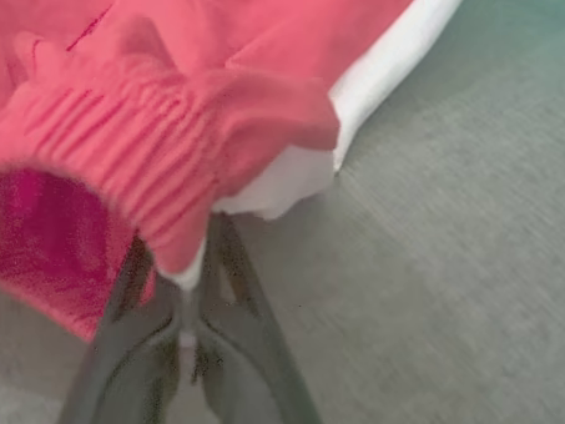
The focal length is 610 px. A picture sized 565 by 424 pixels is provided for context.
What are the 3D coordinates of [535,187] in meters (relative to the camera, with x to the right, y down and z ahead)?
(0.078, -0.008, 0.204)

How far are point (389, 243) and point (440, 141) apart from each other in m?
0.05

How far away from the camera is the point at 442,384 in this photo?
0.526 ft

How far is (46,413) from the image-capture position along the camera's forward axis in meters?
0.14

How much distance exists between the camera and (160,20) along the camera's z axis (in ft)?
0.70

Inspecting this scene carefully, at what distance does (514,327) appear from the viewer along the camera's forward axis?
0.566 ft

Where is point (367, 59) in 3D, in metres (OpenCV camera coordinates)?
(0.028, -0.052, 0.211)

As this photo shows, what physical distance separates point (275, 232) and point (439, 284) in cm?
4.7

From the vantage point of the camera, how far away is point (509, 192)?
20.2 centimetres

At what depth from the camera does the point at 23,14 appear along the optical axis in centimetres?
21.1

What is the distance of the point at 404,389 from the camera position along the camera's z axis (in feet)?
0.52

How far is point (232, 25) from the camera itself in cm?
22.3

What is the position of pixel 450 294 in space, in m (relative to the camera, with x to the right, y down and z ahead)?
(0.045, 0.022, 0.176)

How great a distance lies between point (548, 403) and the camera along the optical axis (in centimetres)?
16.1
